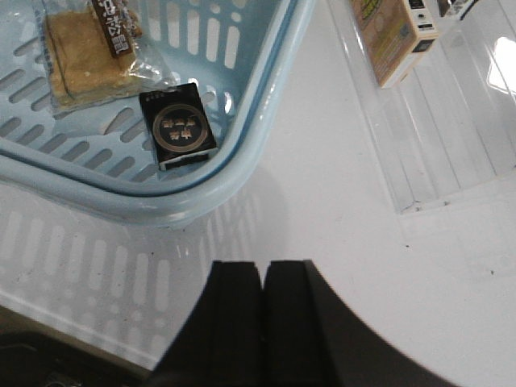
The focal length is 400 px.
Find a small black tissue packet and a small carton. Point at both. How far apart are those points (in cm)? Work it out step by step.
Small black tissue packet: pixel (178, 126), depth: about 36.6 cm
Small carton: pixel (395, 36), depth: about 40.2 cm
Gap in the image plane: about 23.2 cm
Depth gap = 40.2 - 36.6 = 3.6 cm
Straight-line distance = sqrt(gap in the image plane^2 + depth gap^2) = sqrt(23.2^2 + 3.6^2) = 23.5 cm
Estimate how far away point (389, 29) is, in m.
0.409
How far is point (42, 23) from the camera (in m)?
0.356
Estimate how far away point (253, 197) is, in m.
0.388
